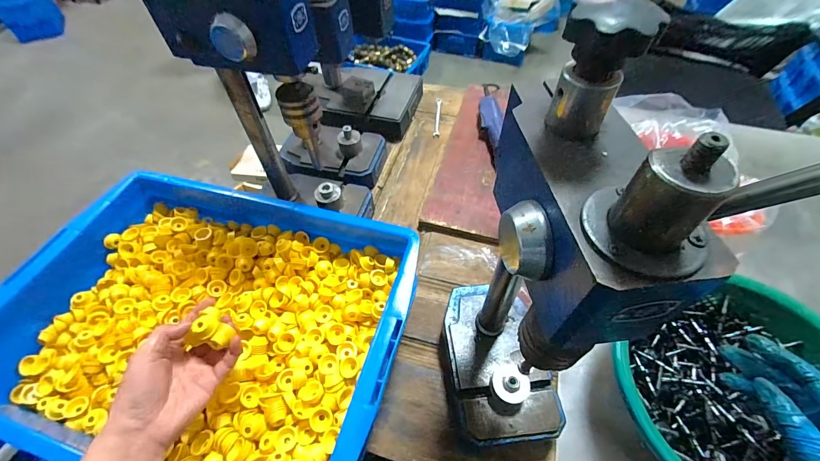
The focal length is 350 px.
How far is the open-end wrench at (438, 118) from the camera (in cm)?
80.7
